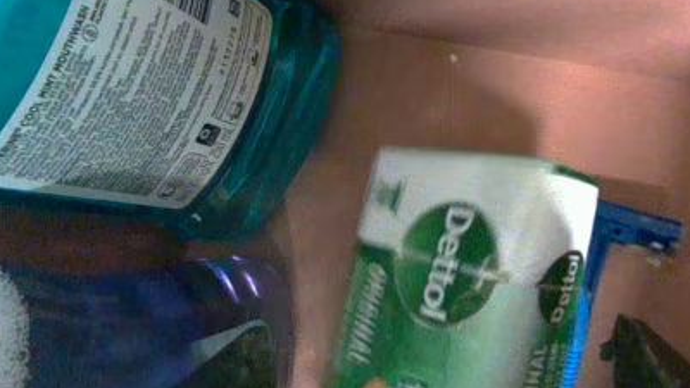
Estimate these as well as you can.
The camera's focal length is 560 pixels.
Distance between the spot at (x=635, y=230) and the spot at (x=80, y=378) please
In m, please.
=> around 0.130 m
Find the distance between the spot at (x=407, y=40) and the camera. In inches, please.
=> around 7.0 in
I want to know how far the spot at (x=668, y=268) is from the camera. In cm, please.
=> around 13.9 cm
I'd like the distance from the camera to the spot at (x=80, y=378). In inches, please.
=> around 4.5 in
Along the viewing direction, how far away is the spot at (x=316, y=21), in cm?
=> around 17.4 cm
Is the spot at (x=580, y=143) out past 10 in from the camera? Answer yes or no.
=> no
